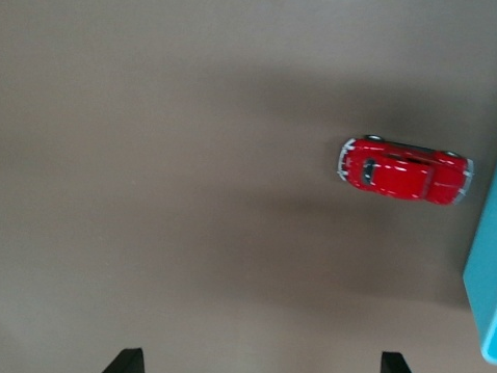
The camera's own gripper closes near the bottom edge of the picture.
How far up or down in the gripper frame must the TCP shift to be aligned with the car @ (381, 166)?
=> 8.0 centimeters up.
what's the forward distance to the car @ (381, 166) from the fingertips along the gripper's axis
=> 17.3 centimeters.
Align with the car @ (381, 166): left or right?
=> Right.
